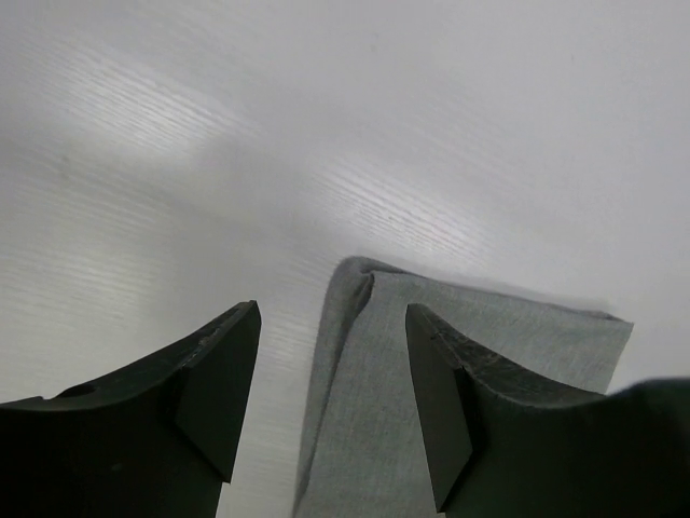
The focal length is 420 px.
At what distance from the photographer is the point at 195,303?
9.67 inches

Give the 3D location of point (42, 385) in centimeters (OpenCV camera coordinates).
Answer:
(-16.9, 6.7, 23.0)

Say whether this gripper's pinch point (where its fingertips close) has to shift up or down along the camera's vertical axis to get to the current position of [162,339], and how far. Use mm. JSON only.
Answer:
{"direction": "down", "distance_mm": 27}

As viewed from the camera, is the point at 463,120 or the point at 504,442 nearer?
the point at 504,442

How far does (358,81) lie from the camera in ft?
0.804

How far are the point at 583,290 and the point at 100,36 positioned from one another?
1.180ft

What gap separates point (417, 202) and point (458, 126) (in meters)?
0.055

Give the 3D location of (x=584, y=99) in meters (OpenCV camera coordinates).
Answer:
(0.167, -0.116, 0.294)

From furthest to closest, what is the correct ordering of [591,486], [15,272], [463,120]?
1. [463,120]
2. [15,272]
3. [591,486]

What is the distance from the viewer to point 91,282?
226 mm

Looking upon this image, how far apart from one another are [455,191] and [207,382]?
0.227 metres

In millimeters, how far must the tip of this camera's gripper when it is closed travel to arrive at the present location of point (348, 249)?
120

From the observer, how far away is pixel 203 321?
0.249 m

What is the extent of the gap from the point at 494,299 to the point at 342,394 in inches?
5.05

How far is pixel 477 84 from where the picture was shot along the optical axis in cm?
26.7

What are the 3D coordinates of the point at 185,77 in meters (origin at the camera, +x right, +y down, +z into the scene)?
(-0.084, -0.098, 0.218)

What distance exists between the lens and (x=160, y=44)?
0.211 meters

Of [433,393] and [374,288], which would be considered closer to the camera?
[433,393]

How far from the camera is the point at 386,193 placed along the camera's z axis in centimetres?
26.6

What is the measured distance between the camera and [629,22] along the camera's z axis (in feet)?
0.955

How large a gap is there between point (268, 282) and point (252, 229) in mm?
34

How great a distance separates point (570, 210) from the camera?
12.30 inches

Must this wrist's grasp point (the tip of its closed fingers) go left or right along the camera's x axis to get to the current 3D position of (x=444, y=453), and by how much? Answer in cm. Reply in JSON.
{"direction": "right", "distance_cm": 2.6}

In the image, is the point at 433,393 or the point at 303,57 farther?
the point at 303,57

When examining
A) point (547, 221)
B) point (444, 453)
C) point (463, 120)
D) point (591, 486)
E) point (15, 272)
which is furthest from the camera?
point (547, 221)

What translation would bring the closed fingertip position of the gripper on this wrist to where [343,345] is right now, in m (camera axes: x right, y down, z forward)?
(0.003, 0.037, 0.131)

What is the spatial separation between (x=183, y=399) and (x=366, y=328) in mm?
209
